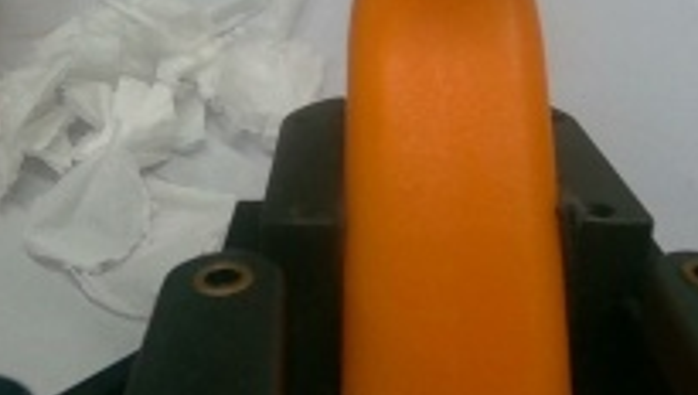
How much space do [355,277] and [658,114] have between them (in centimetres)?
20.3

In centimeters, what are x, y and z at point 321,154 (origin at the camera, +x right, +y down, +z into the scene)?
(-0.3, -0.5, 9.1)

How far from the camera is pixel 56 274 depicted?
25.2cm

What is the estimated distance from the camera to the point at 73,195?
0.856 feet

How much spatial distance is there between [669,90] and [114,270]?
0.650 ft

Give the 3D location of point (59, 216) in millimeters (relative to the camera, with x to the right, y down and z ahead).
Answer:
(-101, 6, 260)

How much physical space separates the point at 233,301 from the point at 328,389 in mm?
17

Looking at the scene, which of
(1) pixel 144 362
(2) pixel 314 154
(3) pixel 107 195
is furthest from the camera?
(3) pixel 107 195

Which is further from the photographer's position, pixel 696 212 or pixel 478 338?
pixel 696 212

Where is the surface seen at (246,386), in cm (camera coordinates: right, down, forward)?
(-0.8, 1.5, 5.9)

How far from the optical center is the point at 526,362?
2.86 inches

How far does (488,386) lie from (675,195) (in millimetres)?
182

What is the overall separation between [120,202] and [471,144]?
0.662 feet

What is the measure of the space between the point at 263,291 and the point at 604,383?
0.125 ft

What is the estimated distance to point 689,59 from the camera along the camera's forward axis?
260mm

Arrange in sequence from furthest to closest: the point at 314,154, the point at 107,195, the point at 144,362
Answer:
the point at 107,195 → the point at 314,154 → the point at 144,362

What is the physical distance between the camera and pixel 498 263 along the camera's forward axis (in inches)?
2.97

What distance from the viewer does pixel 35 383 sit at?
23.0 centimetres

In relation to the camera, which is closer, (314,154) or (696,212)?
(314,154)

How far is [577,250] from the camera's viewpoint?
0.078 meters

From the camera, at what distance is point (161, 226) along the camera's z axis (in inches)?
10.05

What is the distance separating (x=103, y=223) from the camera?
0.257 m

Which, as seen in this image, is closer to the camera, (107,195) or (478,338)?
(478,338)
